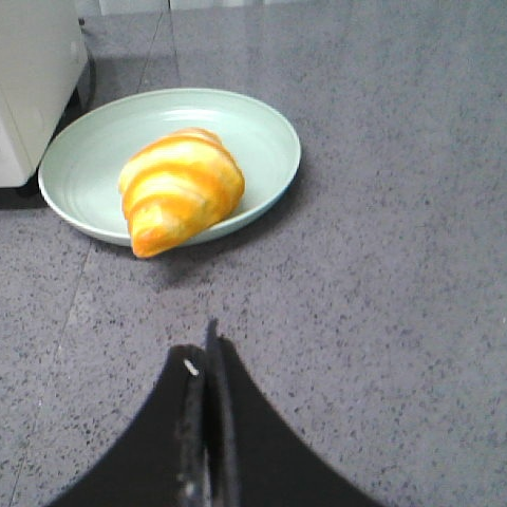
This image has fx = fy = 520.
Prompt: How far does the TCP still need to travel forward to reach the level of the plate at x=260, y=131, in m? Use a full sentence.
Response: Depth-wise, along the approach, the plate at x=260, y=131 lies in front of the fingers by 0.332 meters.

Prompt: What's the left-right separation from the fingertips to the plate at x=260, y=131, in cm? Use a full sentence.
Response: To line the gripper up with the plate at x=260, y=131, it needs to move 4.9 centimeters to the right.

